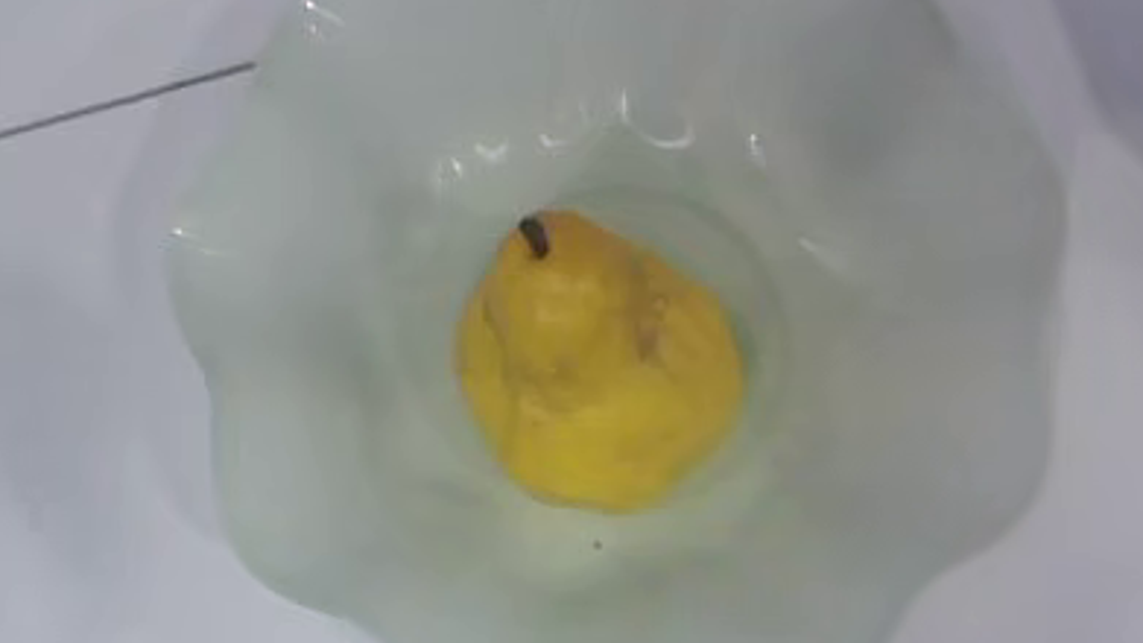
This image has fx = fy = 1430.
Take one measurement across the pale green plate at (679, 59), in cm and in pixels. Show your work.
Actual span ≈ 20.9 cm
Opposite edges: (187, 334), (1056, 268)
Apparent span = √((1056 − 187)² + (334 − 268)²) = 872 px
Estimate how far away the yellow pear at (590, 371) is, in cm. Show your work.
Actual span ≈ 7.0 cm
Opposite edges: (468, 303), (718, 443)
Apparent span = √((718 − 468)² + (443 − 303)²) = 287 px
Depth = focal length × actual span ÷ apparent span = 1430 × 7.0 ÷ 287 = 34.9 cm
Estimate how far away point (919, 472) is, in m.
0.36
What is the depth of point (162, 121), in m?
0.41
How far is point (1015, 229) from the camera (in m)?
0.35
